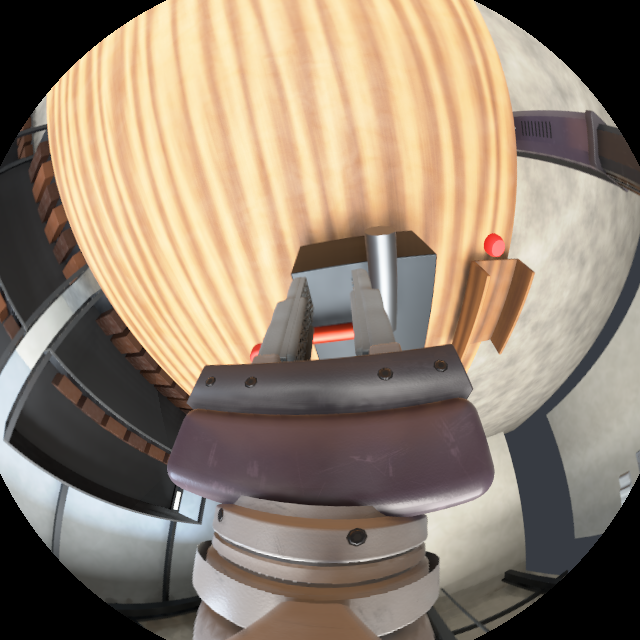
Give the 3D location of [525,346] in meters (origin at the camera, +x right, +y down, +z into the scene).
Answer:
(2.326, 0.300, 1.610)

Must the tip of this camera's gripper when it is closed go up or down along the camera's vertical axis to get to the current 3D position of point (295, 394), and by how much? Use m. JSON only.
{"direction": "down", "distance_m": 0.043}

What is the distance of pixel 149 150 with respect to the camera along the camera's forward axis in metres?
0.194

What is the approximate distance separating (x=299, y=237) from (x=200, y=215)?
0.570 feet

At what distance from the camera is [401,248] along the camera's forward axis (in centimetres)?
23.2

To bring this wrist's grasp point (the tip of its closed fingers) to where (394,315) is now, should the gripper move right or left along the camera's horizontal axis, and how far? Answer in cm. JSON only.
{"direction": "right", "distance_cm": 7.5}

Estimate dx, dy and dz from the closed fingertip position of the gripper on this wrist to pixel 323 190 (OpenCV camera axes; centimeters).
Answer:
(-0.3, -16.3, 11.4)

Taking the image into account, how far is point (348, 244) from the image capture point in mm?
270

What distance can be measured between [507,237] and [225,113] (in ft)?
1.690

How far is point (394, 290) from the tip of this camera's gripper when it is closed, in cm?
8.8

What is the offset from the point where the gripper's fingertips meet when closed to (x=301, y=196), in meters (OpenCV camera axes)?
(-0.035, -0.157, 0.121)

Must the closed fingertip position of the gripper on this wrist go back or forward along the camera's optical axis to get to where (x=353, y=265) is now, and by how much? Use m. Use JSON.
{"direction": "forward", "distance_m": 0.074}

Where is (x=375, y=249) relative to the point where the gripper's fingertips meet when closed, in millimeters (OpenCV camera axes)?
(41, -42, 28)

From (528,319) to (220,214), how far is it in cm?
243.3

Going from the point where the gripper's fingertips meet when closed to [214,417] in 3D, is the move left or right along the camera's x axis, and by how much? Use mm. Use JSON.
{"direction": "left", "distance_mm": 41}

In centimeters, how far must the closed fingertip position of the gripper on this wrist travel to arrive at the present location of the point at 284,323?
5.8

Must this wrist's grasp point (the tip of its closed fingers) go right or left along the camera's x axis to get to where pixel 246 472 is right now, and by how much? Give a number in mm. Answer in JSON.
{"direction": "left", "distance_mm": 27}

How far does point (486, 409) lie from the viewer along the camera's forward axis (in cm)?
262.1

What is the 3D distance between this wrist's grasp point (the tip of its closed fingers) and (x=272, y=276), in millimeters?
236

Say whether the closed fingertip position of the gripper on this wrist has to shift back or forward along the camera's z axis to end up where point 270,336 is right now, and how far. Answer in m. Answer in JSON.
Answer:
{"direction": "back", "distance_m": 0.052}
